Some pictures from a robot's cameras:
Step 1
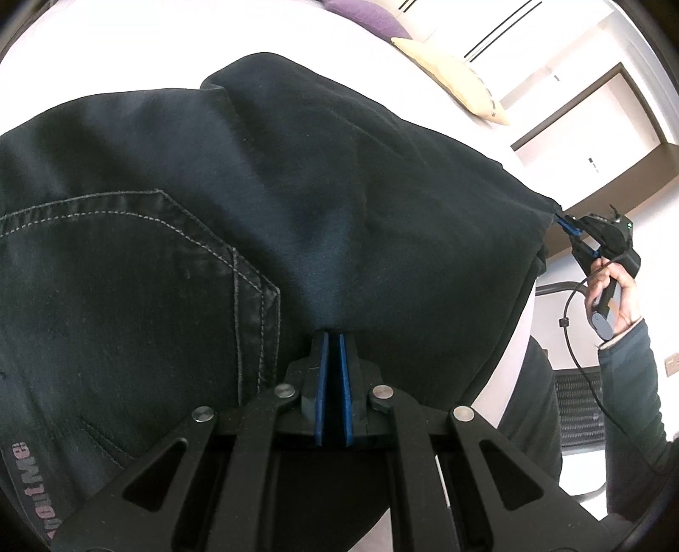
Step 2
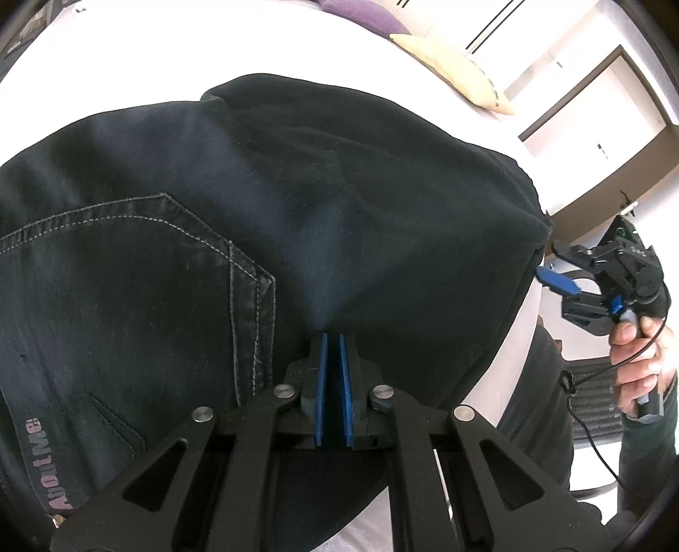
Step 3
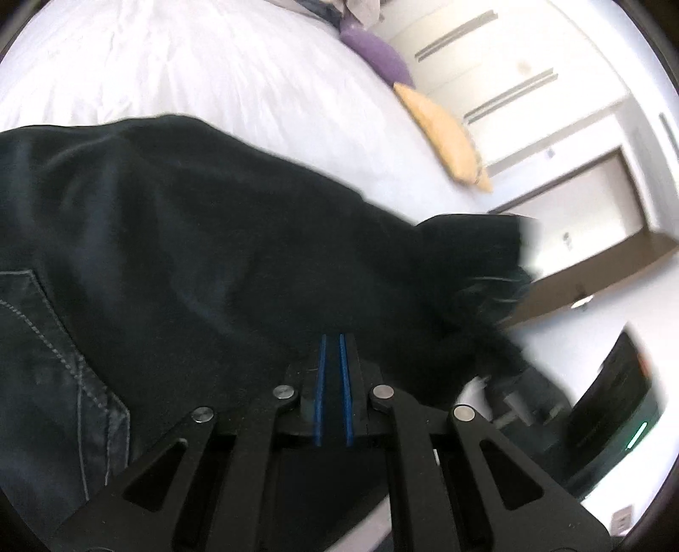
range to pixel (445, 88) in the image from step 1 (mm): 645
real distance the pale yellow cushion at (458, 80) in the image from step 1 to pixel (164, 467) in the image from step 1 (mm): 979
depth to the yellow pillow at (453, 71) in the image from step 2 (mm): 584
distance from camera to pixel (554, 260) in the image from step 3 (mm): 1998
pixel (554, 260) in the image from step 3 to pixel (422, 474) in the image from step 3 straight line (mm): 2958
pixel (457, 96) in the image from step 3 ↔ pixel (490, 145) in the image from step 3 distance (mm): 493
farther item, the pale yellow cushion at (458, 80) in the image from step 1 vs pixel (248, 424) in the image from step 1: pale yellow cushion at (458, 80) in the image from step 1
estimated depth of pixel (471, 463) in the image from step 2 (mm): 47
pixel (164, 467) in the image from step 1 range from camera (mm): 45
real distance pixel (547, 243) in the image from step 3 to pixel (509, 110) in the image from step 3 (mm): 1342
